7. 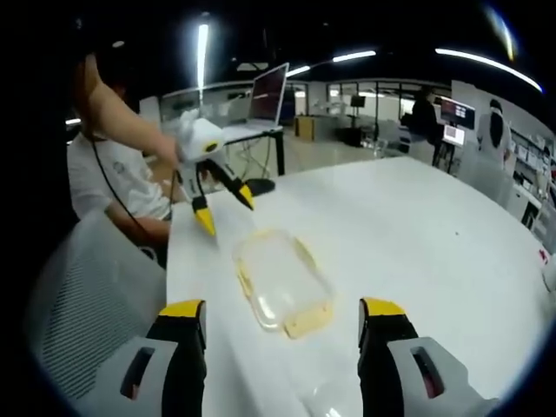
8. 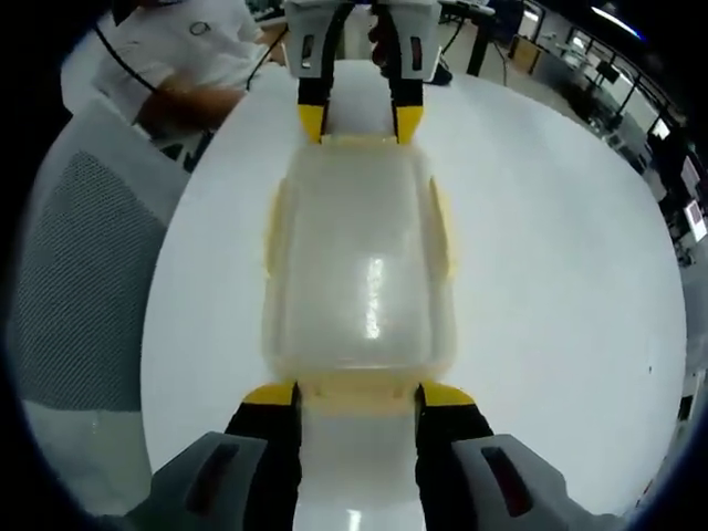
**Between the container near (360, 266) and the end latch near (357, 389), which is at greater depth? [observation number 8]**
Looks like the container.

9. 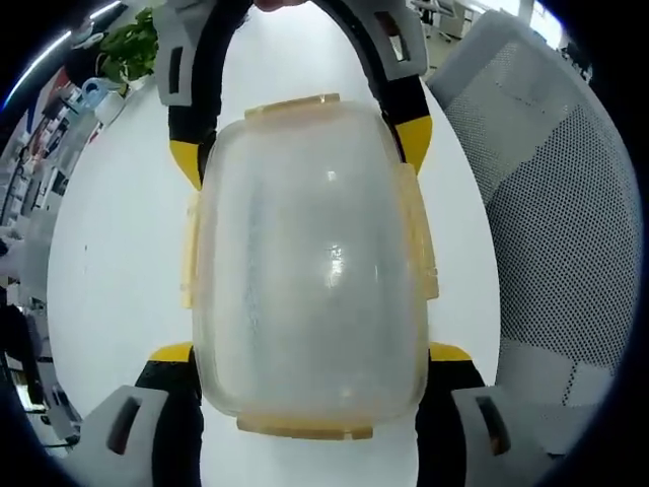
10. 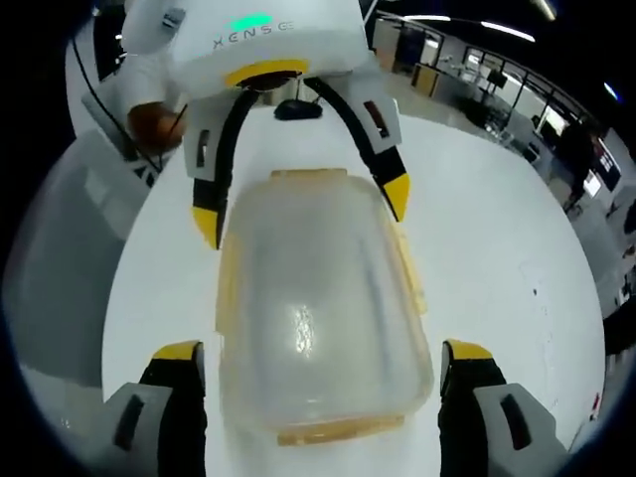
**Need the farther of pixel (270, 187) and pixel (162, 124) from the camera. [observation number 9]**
Pixel (162, 124), it's more distant.

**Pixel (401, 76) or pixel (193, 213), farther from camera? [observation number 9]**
Pixel (193, 213).

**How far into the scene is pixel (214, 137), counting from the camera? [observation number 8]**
Around 0.200 meters.

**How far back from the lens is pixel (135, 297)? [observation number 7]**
0.182 meters.

